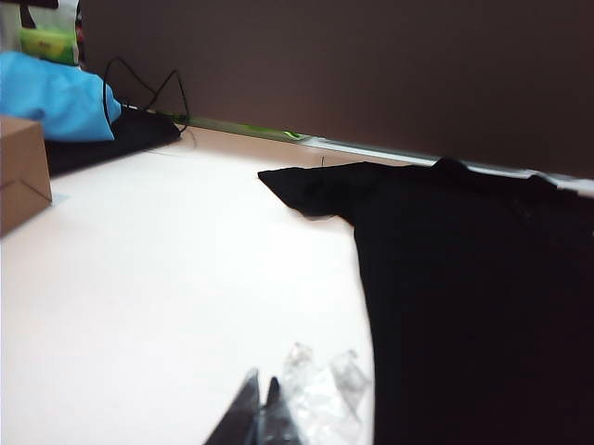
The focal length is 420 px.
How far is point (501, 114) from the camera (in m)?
0.681
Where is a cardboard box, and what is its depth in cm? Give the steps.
Pixel: (21, 171)
Opposite edges: (26, 120), (26, 221)
Size in pixels = 221 - 120 = 101 px
Real size ≈ 9.9 cm
Depth = focal length × real size / size in pixels = 420 × 9.9 / 101 = 41.2 cm
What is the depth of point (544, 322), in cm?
37.1
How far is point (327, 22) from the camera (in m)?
0.633
